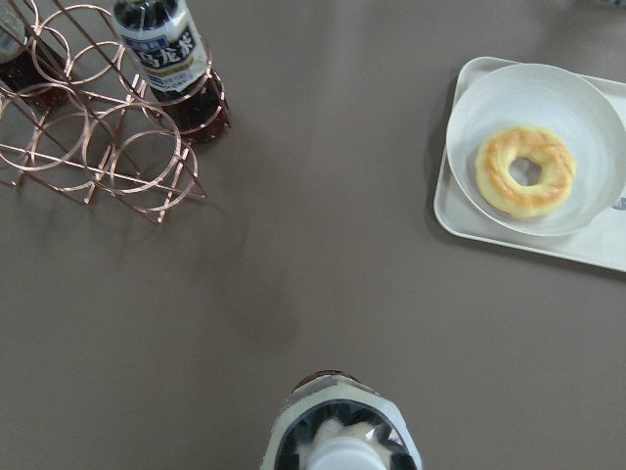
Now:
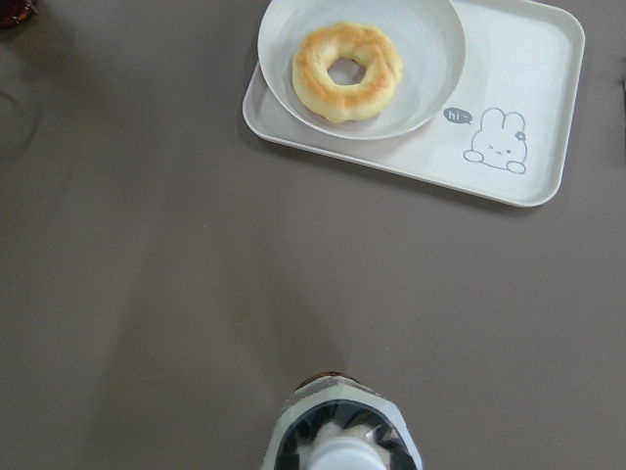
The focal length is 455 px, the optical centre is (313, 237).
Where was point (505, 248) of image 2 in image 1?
out of view
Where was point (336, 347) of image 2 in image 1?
[541, 420]
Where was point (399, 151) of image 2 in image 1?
[573, 240]
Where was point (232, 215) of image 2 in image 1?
[434, 305]
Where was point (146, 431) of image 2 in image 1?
out of view
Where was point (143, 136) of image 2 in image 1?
[344, 235]
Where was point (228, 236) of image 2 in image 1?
[433, 324]
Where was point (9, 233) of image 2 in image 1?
[239, 331]
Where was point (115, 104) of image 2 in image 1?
[315, 206]
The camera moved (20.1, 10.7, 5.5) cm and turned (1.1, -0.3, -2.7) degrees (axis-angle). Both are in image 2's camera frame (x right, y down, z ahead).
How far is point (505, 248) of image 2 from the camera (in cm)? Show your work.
Same point in image 1: out of view, so can't triangulate
Estimated depth ~ 41.3 cm
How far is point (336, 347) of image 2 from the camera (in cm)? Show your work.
Same point in image 1: (541, 420)
Lens distortion: small
Corrected for the turn = (541, 420) rotated by (-1.1, 0.3, 2.7) degrees = (537, 441)
Shift in x = 537 - 336 = 201 px
Pixels from centre = 537 - 313 = 224 px
Depth = (focal length * move right - pixels from centre * move ahead) / shift = (455 * 20.1 - 224 * 5.5) / 201 = (9145.5 - 1232) / 201 = 7913.5 / 201 = 39.4 cm
